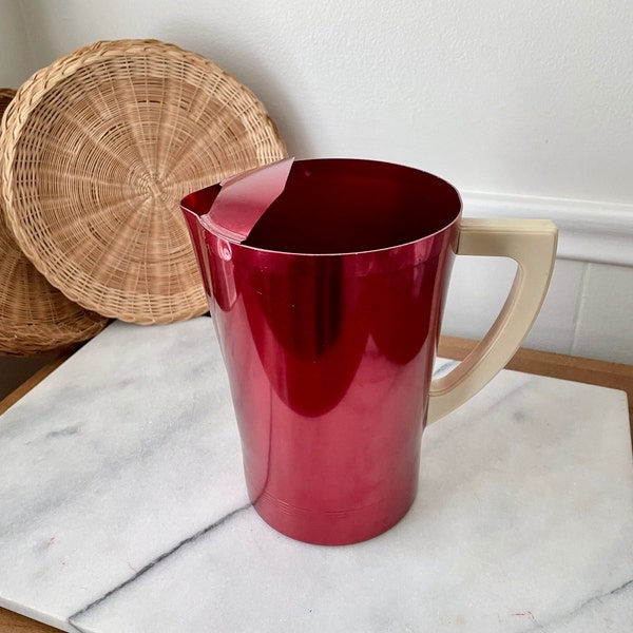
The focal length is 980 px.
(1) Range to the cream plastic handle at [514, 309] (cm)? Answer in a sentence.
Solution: In camera coordinates, the cream plastic handle at [514, 309] has a depth of 53.8 centimeters.
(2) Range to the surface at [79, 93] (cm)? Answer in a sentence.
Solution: In camera coordinates, the surface at [79, 93] has a depth of 72.8 centimeters.
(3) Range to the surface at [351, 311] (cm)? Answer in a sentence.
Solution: In camera coordinates, the surface at [351, 311] has a depth of 47.0 centimeters.
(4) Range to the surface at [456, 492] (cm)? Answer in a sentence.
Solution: In camera coordinates, the surface at [456, 492] has a depth of 59.5 centimeters.
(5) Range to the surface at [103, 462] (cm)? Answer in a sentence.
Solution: In camera coordinates, the surface at [103, 462] has a depth of 62.4 centimeters.
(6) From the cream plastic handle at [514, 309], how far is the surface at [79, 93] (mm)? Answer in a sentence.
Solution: In the real scene, the cream plastic handle at [514, 309] and the surface at [79, 93] are separated by 377 millimeters, point to point.
